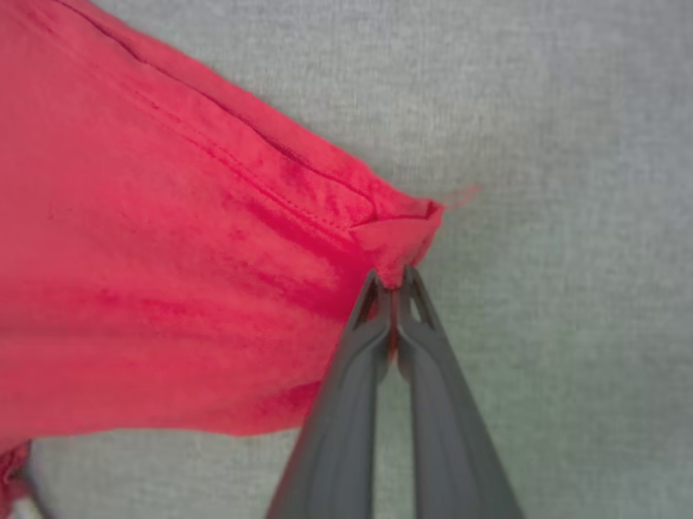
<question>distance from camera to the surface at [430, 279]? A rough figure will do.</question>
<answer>12 cm</answer>
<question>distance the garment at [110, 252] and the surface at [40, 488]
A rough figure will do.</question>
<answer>10 cm</answer>
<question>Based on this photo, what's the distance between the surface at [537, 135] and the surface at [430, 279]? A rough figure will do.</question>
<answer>6 cm</answer>
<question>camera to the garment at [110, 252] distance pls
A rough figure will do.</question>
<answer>14 cm</answer>
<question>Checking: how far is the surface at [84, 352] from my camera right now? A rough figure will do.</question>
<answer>13 cm</answer>
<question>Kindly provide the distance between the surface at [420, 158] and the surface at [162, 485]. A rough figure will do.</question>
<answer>15 cm</answer>
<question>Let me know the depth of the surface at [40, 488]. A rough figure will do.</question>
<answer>14 cm</answer>
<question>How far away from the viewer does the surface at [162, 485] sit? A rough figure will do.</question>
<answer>13 cm</answer>
